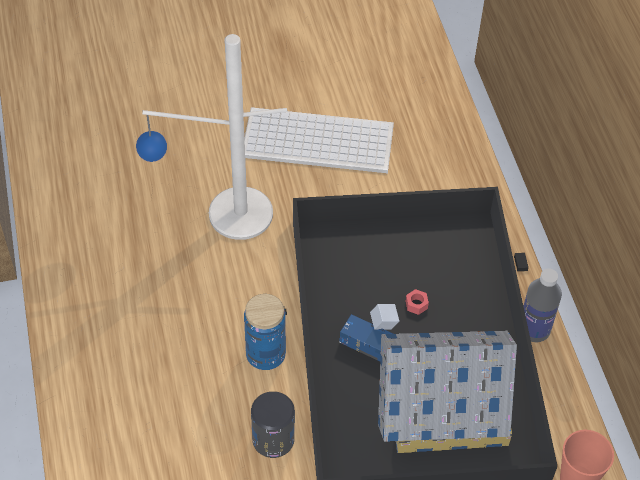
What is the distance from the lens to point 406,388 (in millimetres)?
2129

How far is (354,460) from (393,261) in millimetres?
432

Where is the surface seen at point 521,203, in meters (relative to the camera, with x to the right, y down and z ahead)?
(0.530, -0.096, 3.397)

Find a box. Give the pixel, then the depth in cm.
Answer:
(446, 385), 213.6 cm

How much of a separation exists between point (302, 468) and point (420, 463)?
205mm

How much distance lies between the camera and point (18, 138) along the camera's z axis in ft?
8.73

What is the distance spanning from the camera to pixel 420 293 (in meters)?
2.42

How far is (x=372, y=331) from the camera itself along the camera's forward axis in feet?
7.71

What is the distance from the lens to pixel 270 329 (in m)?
2.24

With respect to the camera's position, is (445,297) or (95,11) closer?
(445,297)

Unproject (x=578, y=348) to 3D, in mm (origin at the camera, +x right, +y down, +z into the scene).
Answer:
(628, 263, 3136)

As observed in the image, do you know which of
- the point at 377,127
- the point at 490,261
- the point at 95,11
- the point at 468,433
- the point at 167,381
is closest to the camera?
the point at 468,433

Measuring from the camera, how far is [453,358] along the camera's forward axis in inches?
83.54

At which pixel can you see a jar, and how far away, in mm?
(265, 331), 2237 mm

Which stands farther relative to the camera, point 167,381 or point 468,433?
point 167,381

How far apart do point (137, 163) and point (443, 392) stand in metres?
0.86

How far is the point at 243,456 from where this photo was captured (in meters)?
2.24

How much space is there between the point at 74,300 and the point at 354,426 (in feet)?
1.92

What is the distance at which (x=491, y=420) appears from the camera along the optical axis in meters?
2.17
